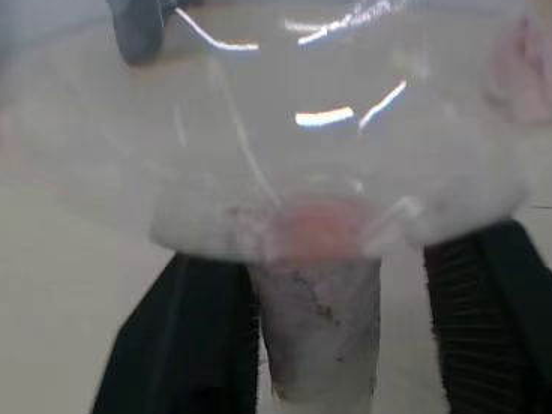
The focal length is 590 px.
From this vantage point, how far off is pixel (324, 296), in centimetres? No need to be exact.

7 cm

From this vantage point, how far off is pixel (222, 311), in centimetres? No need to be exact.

7 cm

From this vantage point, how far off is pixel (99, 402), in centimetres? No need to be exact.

6 cm

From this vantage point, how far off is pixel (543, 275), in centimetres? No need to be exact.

7 cm

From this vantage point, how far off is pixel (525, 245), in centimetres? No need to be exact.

7 cm

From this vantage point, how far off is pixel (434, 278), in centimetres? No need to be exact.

8 cm

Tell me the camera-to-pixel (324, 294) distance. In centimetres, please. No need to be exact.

7 cm

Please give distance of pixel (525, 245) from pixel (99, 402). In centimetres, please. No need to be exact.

5 cm

